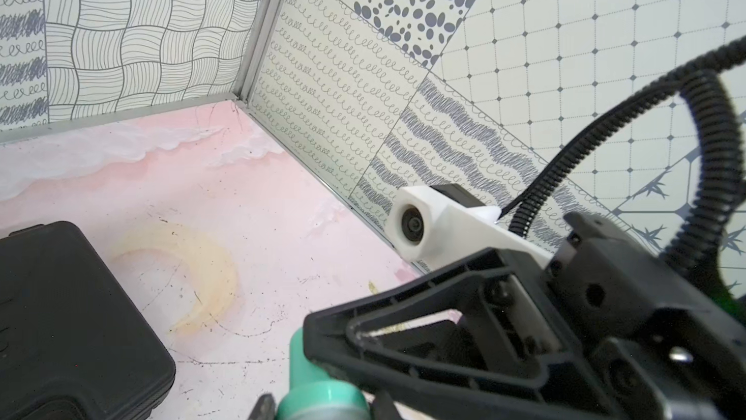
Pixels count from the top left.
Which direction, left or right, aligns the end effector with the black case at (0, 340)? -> Should be left.
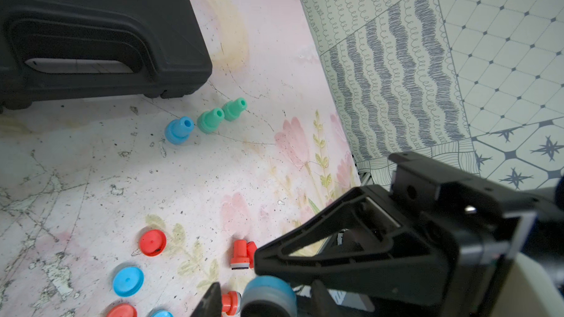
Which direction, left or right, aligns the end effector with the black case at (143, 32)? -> Should be left.
